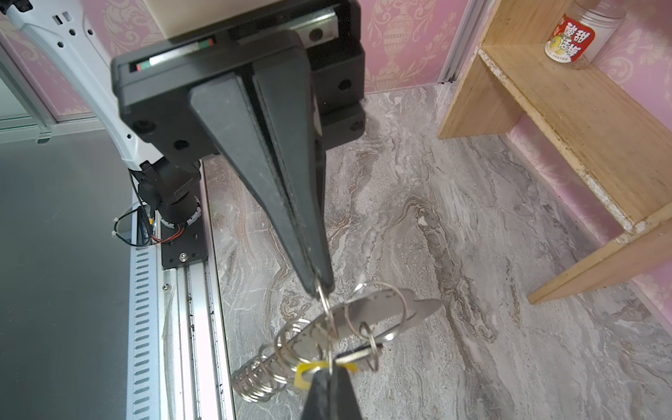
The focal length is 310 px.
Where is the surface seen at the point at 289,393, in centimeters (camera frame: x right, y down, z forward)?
(-6.2, 22.6, 40.9)

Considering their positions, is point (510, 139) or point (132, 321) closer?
point (132, 321)

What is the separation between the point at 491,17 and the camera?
0.547 metres

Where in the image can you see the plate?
(382, 317)

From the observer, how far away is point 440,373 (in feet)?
1.521

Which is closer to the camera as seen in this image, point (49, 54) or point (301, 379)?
point (301, 379)

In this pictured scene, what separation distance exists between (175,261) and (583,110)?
2.273 feet

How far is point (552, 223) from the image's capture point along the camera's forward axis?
0.645 meters

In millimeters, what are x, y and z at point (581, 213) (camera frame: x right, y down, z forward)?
(515, 6, 664)

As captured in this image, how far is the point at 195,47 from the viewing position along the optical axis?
0.116m

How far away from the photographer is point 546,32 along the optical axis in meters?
0.587

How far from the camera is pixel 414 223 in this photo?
608mm

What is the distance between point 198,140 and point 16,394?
0.499 meters

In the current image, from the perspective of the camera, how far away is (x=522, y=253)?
59.8cm

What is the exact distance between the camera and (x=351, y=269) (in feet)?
1.774

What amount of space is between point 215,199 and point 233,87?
0.518 meters

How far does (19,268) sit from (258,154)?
61.0cm
